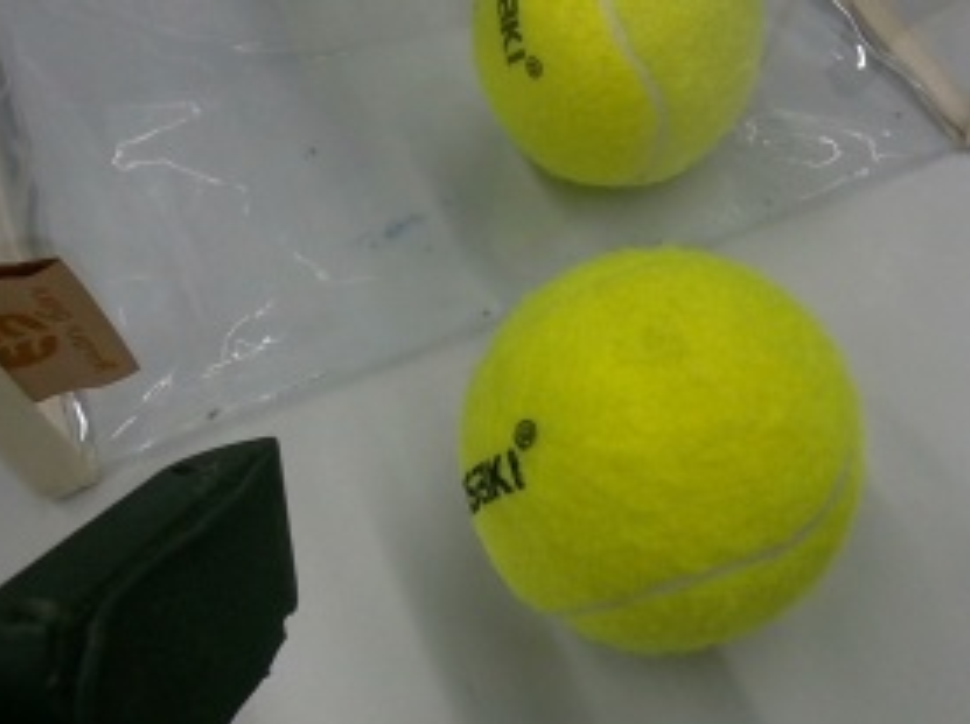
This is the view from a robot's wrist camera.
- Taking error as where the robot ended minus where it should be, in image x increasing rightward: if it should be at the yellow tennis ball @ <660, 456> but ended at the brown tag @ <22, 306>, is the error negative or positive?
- negative
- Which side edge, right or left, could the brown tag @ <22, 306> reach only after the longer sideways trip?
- right
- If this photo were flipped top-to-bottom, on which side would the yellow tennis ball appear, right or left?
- right
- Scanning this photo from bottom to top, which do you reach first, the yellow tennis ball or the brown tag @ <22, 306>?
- the yellow tennis ball
